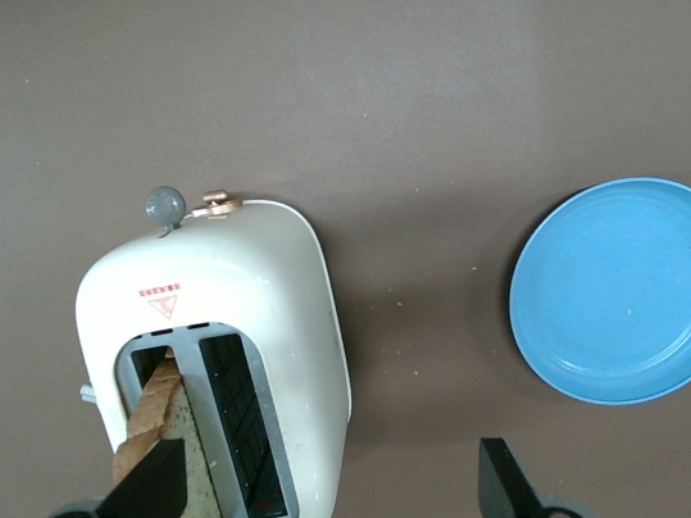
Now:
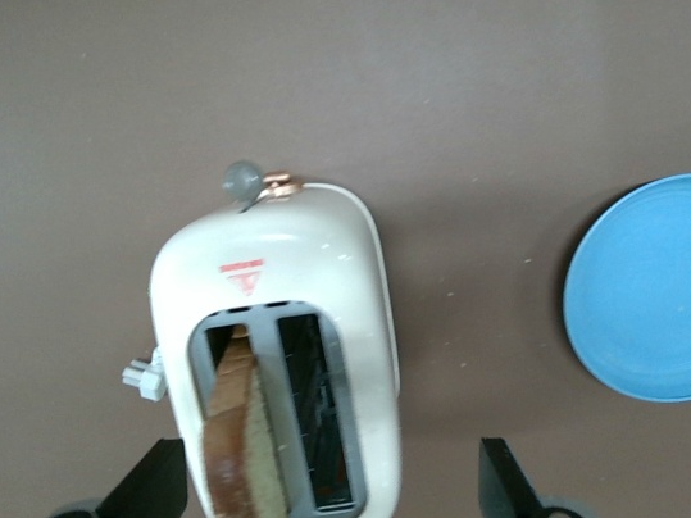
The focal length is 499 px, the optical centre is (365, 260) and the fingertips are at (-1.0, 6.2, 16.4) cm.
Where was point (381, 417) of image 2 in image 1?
[308, 432]
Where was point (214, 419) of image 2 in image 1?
[129, 442]
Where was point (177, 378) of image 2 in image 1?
[106, 400]
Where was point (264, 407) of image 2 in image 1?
[192, 425]
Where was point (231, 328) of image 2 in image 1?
[162, 349]
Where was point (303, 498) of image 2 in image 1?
[237, 512]
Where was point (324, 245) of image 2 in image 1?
[241, 268]
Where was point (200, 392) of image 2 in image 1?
[129, 413]
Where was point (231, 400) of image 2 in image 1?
[149, 422]
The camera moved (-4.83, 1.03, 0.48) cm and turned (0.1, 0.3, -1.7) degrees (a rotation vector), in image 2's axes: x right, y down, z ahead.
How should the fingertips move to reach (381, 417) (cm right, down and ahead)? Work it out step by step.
Match in image 1: (308, 432)
Lens distortion: small
Without the rotation = (308, 432) rotated by (-0.1, -0.3, 1.7) degrees = (300, 431)
Disparity in x = 300 - 381 = -81 px
Pixels from centre = 300 - 365 = -65 px
Depth = (focal length * move right - pixels from centre * move ahead) / disparity = (499 * (-4.83) - (-65) * 0.48) / (-81) = (-2410.17 - (-31.2)) / (-81) = -2378.97 / (-81) = 29.4 cm
Right of the camera = (x - centre x) * depth / focal length = (381 - 365) * 29.4 / 499 = 0.9 cm
Down from the camera = (y - centre y) * depth / focal length = (417 - 260) * 29.4 / 499 = 9.3 cm
From the fingertips = (right, down, depth) - fingertips = (0.9, 9.3, 29.4) - (-1.0, 6.2, 16.4) = (1.9, 3.1, 13.0) cm
If I closed now, would that point be between the fingertips? no
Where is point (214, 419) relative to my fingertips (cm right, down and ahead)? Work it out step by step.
Match in image 1: (129, 442)
Lens distortion: small
Without the rotation = (129, 442) rotated by (-0.1, -0.3, 1.7) degrees = (120, 436)
Disparity in x = 120 - 214 = -94 px
Pixels from centre = 120 - 365 = -245 px
Depth = (focal length * move right - pixels from centre * move ahead) / disparity = (499 * (-4.83) - (-245) * 0.48) / (-94) = (-2410.17 - (-117.6)) / (-94) = -2292.57 / (-94) = 24.4 cm
Right of the camera = (x - centre x) * depth / focal length = (214 - 365) * 24.4 / 499 = -7.4 cm
Down from the camera = (y - centre y) * depth / focal length = (419 - 260) * 24.4 / 499 = 7.8 cm
From the fingertips = (right, down, depth) - fingertips = (-7.4, 7.8, 24.4) - (-1.0, 6.2, 16.4) = (-6.4, 1.6, 8.0) cm
If I closed now, would that point be between the fingertips? no
